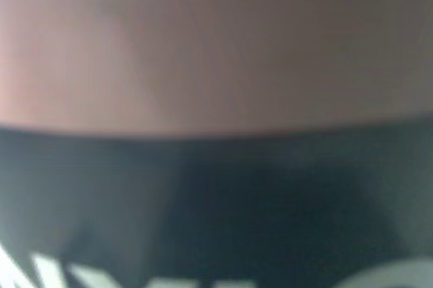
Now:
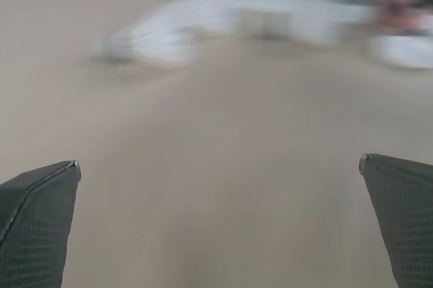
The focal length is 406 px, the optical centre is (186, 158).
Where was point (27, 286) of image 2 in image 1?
on the gripper
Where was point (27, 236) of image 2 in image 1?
on the gripper
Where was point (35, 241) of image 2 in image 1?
on the gripper
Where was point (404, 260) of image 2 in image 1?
on the gripper
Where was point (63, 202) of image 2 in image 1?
on the gripper
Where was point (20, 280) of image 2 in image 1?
on the gripper
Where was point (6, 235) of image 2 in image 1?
on the gripper
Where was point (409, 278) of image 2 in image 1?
on the gripper
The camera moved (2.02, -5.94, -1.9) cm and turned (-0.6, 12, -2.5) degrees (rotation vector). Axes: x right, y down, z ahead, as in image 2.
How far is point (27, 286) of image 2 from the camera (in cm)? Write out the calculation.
Same point in image 1: it moves with the camera, so can't triangulate
Depth ≈ 6.8 cm
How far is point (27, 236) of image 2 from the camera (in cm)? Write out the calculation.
Same point in image 1: it moves with the camera, so can't triangulate
Depth ≈ 6.9 cm
